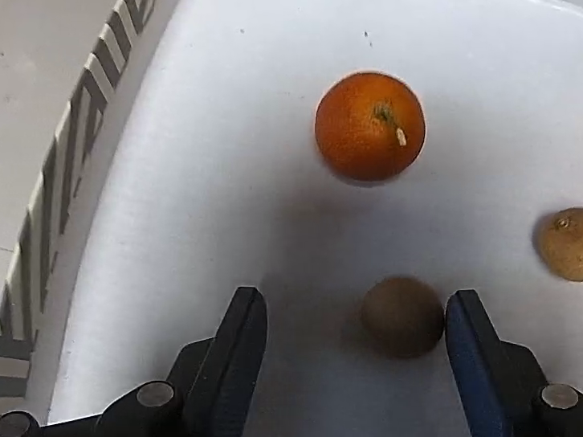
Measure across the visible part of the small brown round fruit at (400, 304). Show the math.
Real size ≈ 2.3 cm
Endpoints: (400, 276), (400, 358)
Size in pixels = 358 - 276 = 82 px
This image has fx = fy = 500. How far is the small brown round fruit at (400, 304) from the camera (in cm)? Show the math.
Distance from the camera = focal length · real size / size in pixels = 500 · 2.3 / 82 = 14.0 cm
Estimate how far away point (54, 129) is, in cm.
100.9
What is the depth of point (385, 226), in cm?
14.8
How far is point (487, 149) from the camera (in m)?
0.162
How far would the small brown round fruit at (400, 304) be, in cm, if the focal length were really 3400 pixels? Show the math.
Distance from the camera = focal length · real size / size in pixels = 3400 · 2.3 / 82 = 95.4 cm
